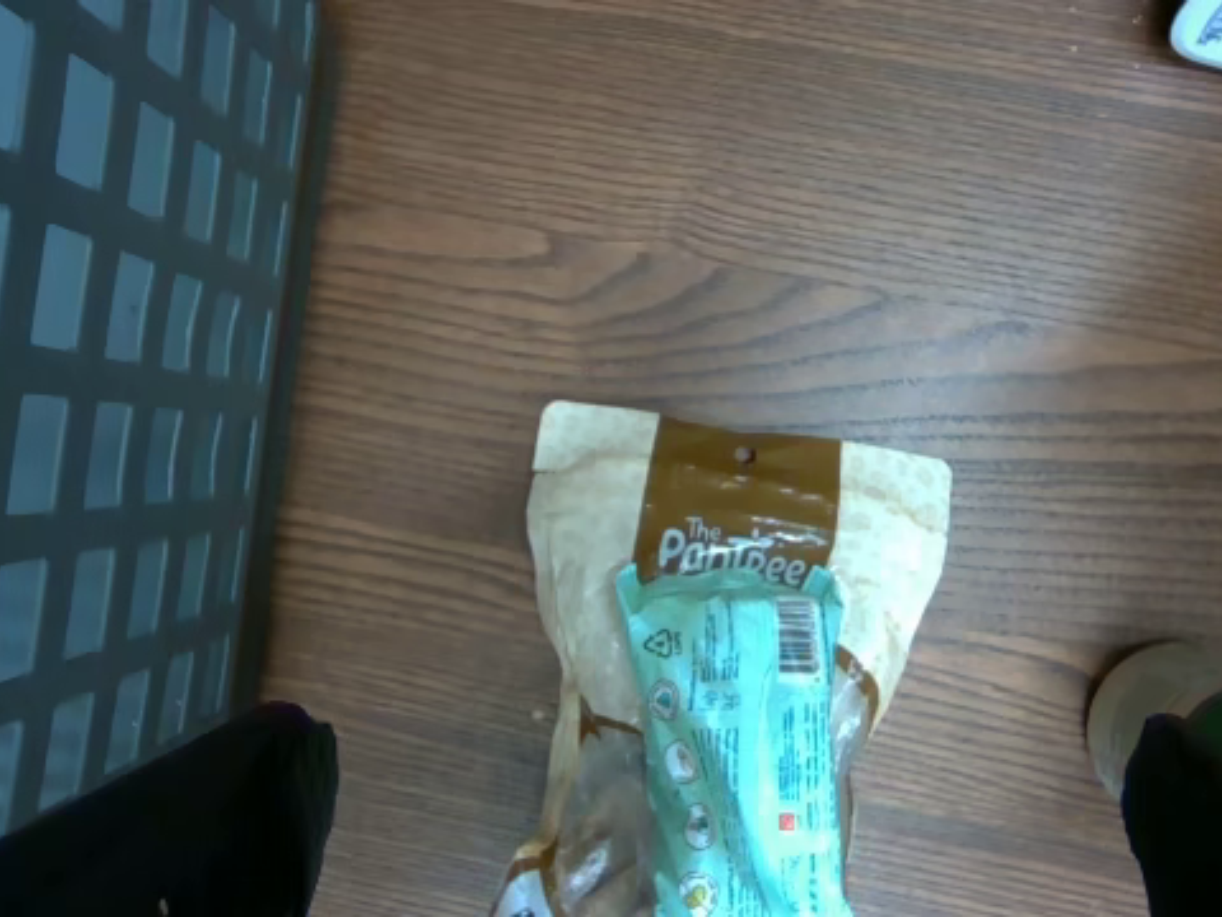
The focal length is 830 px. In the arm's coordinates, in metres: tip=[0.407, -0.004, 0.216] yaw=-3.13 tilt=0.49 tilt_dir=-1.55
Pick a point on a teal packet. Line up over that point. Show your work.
Teal packet: pixel (731, 635)
Where the gripper would land: (720, 582)
Gap right in the picture: about 0.004 m
Gap up in the picture: about -0.016 m
Picture right, in the arm's axes = (cos(yaw), sin(yaw)) = (cos(-3.13), sin(-3.13)) = (-1.000, -0.012)
Picture up, in the arm's axes = (-sin(yaw), cos(yaw)) = (0.012, -1.000)
Move = gap right * picture right + gap up * picture up = 0.004 * (-1.000, -0.012) + (-0.016) * (0.012, -1.000) = (-0.004, 0.016) m
New position = tip + move = (0.407, -0.004) + (-0.004, 0.016) = (0.403, 0.012) m
Length of the move = sqrt((-0.004)^2 + 0.016^2) = 0.016 m
Already lined up (within 0.02 m)? 0.016 < 0.02, so yes
